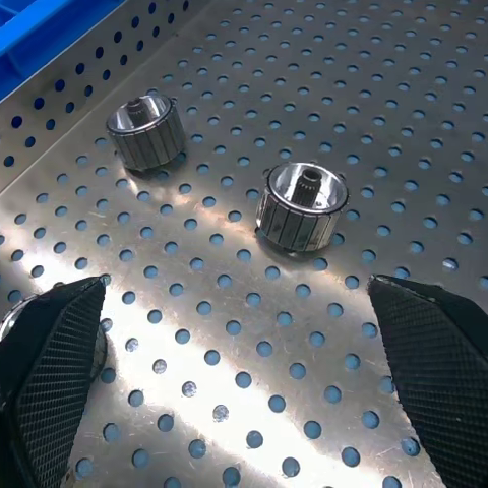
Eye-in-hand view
(1) What is the 3D position of the metal roller relative to the camera, given as x, y, z in centimeters with axes x right, y down, z forward?
Solution: (5.0, -1.8, 17.4)
